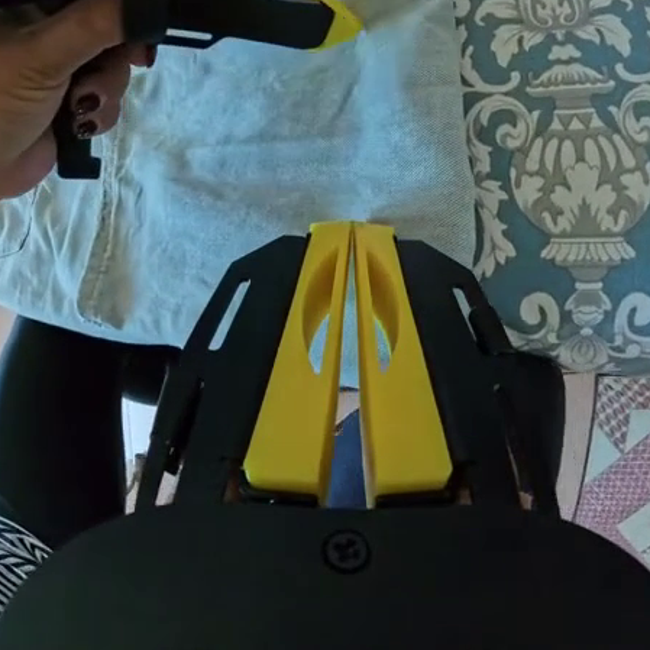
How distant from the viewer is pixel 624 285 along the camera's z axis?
22.8 cm

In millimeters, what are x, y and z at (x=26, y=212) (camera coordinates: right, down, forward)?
(-520, -168, 577)

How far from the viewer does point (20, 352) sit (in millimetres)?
592

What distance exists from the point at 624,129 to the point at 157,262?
1.408ft

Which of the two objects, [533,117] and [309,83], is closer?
[533,117]

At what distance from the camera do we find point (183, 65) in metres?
0.372

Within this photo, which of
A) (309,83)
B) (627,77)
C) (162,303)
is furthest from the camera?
(162,303)

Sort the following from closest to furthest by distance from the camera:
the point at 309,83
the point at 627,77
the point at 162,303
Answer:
the point at 627,77, the point at 309,83, the point at 162,303

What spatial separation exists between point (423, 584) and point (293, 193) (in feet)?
0.981

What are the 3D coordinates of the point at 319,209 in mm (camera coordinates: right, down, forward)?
(-5, -88, 301)

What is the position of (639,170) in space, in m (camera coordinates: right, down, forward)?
(0.217, -0.096, 0.212)

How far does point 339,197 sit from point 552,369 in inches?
8.39

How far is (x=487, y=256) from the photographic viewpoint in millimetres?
266

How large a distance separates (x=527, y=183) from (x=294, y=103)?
0.203 metres

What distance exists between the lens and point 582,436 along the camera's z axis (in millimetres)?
940

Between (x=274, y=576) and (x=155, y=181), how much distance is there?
42.7 centimetres

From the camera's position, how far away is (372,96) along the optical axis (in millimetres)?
277

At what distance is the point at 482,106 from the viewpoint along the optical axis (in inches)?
10.19

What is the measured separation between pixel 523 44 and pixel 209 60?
1.015 feet

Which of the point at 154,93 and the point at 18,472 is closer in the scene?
the point at 154,93

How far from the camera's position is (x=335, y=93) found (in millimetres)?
292

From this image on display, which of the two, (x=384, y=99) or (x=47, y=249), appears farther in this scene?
(x=47, y=249)

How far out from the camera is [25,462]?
50.6 cm
